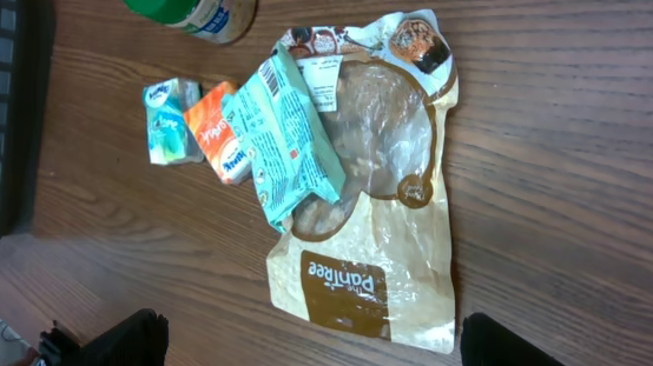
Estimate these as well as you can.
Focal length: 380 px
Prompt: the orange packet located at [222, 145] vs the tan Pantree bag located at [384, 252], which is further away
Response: The orange packet.

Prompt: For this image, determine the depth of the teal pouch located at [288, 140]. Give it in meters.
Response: 0.264 m.

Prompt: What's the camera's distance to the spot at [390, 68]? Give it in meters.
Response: 0.245 m.

